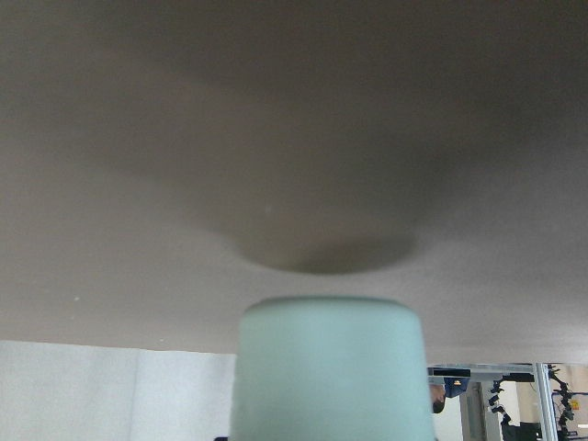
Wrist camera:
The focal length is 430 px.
Q1. how far behind the spot at (x=517, y=201), depth-wise, is the spot at (x=66, y=250)?
A. 5.1 cm
B. 2.5 cm
C. 3.6 cm
D. 7.3 cm
A1. A

Q2. Need depth of the spot at (x=20, y=400) from the camera.
A. 54.3 cm
B. 111.7 cm
A2. B

Q3. I need to know which of the spot at (x=333, y=365) and the spot at (x=433, y=149) is farther from the camera.
A. the spot at (x=333, y=365)
B. the spot at (x=433, y=149)
A3. A

